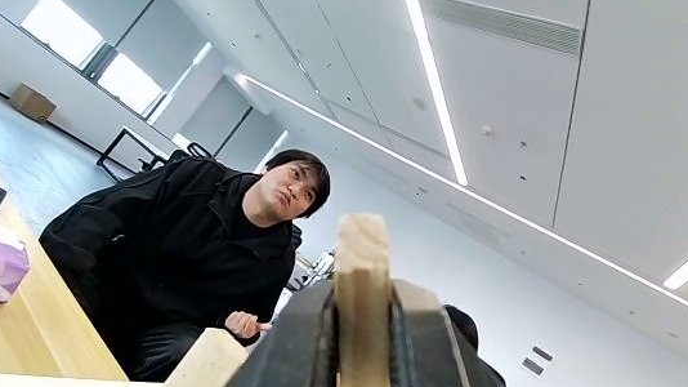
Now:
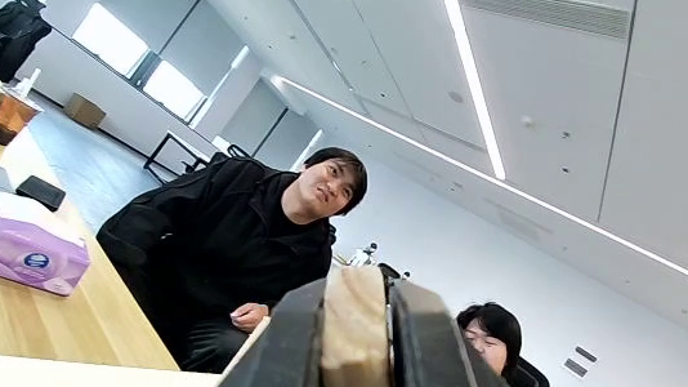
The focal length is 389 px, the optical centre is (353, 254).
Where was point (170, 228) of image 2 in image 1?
[122, 230]
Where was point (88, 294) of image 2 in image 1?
[28, 301]
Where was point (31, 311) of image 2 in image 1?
out of view
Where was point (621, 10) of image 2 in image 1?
[572, 28]
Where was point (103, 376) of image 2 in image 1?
out of view
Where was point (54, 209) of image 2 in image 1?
out of view
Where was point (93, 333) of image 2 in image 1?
[33, 343]
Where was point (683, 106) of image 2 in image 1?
[629, 119]
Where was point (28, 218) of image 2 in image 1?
out of view
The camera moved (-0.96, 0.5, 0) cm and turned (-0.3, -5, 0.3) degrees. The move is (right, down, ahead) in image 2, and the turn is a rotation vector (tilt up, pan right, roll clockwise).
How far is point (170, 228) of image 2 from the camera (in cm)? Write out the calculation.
In image 1: (122, 230)
Lens distortion: small
Without the rotation = (122, 230) rotated by (0.3, 5, -0.3) degrees = (166, 230)
Shift in x = 166 − 170 = -4 px, too small to triangulate
Estimated depth ≈ 100.0 cm
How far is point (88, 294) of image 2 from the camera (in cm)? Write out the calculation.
In image 1: (28, 301)
Lens distortion: small
Without the rotation = (28, 301) rotated by (0.3, 5, -0.3) degrees = (82, 297)
Shift in x = 82 − 88 = -6 px, too small to triangulate
Estimated depth ≈ 62.5 cm
